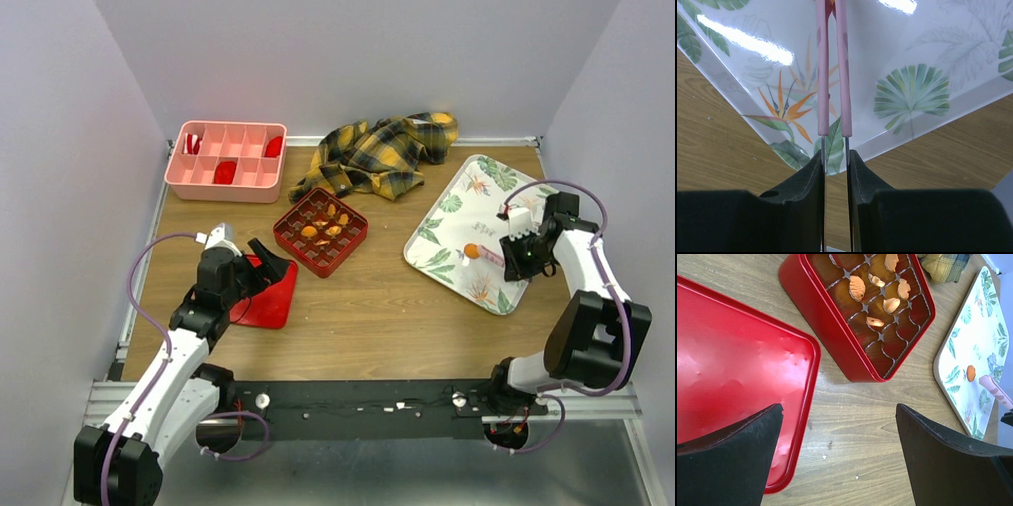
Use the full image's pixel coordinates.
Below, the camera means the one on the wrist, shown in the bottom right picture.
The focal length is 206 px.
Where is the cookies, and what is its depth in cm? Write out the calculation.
Pixel: (857, 287)
Endpoints: (857, 276), (857, 300)
Apparent size = 300 − 276 = 24 px
Real size ≈ 3.0 cm
Depth = focal length × real size ÷ apparent size = 206 × 3.0 ÷ 24 = 25.8 cm
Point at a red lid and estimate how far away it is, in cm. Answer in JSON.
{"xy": [729, 369], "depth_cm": 20.6}
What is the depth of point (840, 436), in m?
0.288
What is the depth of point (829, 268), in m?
0.242
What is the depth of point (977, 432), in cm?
56.1
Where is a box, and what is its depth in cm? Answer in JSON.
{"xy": [834, 338], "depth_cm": 24.9}
